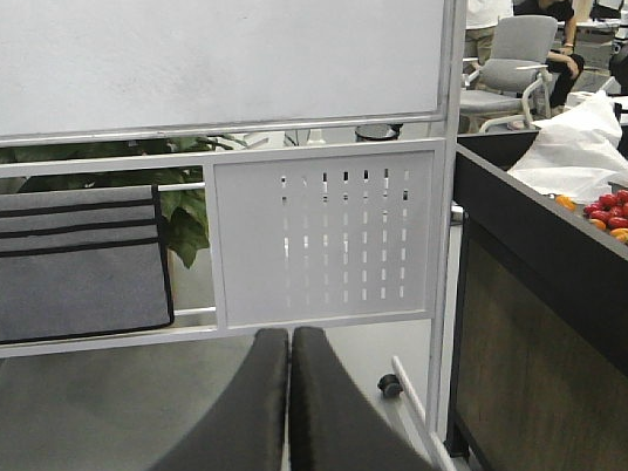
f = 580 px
Can you tell how far point [329, 200] is from the camera?
Answer: 1105 mm
Can you measure point [62, 401] to point [518, 465]?
Answer: 1242 mm
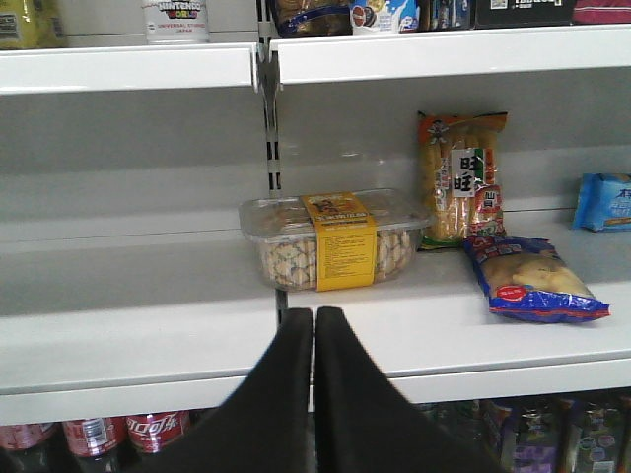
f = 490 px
Can you tell how far point [247, 389] is from the camera?
Answer: 79 mm
Can you measure point [606, 158] to point [368, 420]?
Answer: 870 mm
